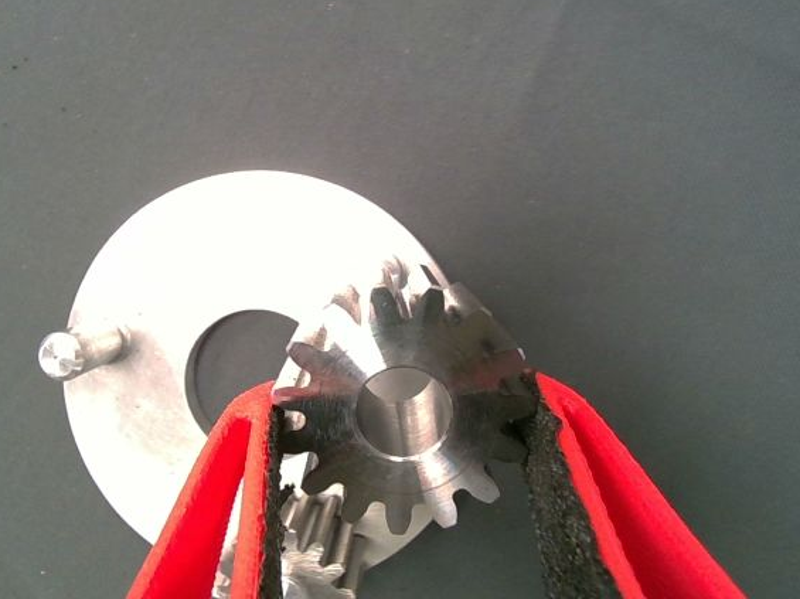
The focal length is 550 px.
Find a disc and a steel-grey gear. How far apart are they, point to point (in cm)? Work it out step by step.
Disc: at (150, 274), depth ≈ 17.5 cm
Steel-grey gear: at (411, 408), depth ≈ 8.8 cm
Difference across the image ≈ 7.7 cm
Depth difference = 17.5 − 8.8 = 8.7 cm
Distance = √(difference across the image² + depth difference²) = √(7.7² + 8.7²) = 11.6 cm
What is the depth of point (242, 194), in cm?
17.1
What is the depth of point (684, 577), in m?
0.06
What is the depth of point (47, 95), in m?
0.18
